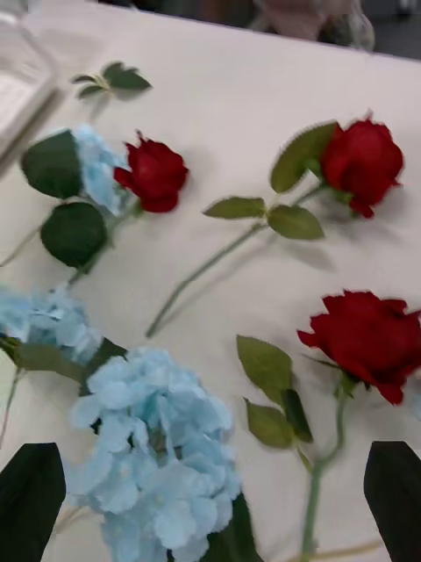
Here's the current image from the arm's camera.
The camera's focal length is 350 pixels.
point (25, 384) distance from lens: 44.1 cm
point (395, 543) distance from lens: 8.3 cm
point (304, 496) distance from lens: 27.6 cm
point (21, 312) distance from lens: 36.2 cm
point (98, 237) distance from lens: 46.6 cm
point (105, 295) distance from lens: 43.5 cm
